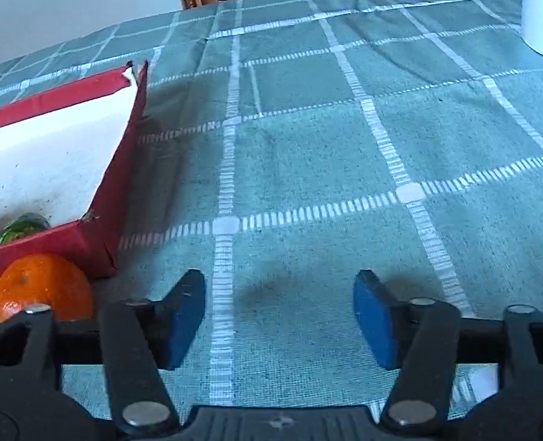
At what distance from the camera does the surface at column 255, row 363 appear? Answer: Relative to the camera, the surface at column 255, row 363 sits at a depth of 155 millimeters.
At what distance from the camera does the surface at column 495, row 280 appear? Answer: Relative to the camera, the surface at column 495, row 280 sits at a depth of 159 millimeters.
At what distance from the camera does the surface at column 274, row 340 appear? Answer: Relative to the camera, the surface at column 274, row 340 sits at a depth of 161 millimeters.
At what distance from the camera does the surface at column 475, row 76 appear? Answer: Relative to the camera, the surface at column 475, row 76 sits at a depth of 286 millimeters.
